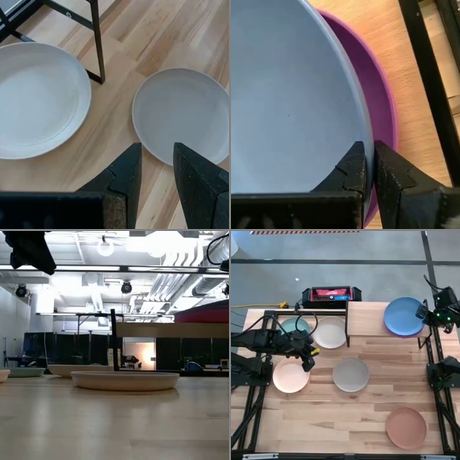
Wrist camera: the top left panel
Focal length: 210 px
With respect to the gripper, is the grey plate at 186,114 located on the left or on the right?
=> right
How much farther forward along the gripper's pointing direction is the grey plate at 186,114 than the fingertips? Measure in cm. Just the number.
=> 25.4
